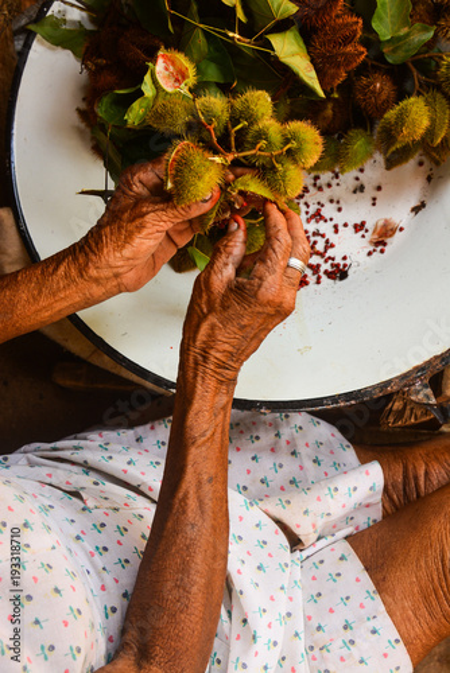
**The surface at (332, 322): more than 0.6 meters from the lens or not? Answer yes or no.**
Yes.

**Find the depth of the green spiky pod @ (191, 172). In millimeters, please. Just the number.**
616

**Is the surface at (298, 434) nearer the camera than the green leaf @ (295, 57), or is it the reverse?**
green leaf @ (295, 57)

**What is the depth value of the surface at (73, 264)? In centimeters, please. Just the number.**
71.4

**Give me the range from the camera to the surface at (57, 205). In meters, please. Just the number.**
0.832

